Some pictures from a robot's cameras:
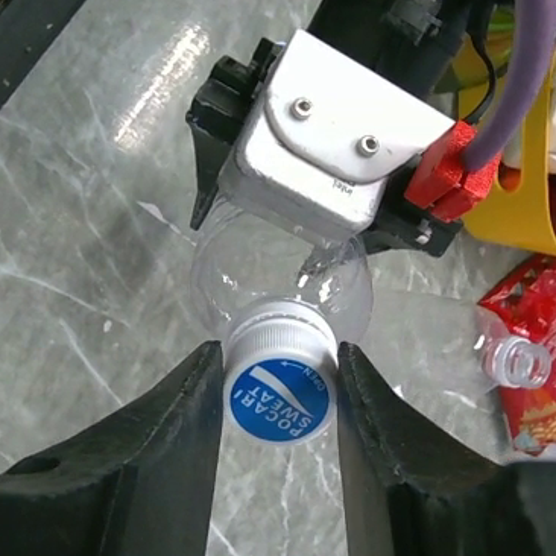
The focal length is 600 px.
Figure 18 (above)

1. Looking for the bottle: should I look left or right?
Right
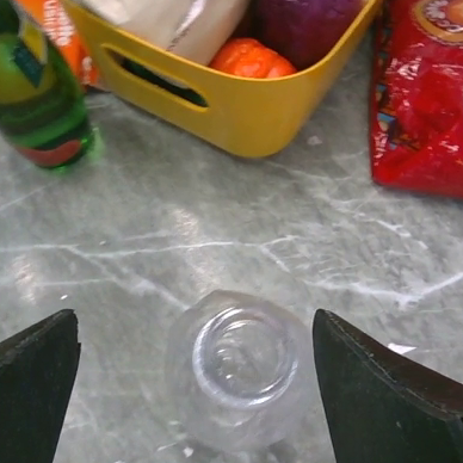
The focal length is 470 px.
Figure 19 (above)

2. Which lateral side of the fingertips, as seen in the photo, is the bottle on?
Left
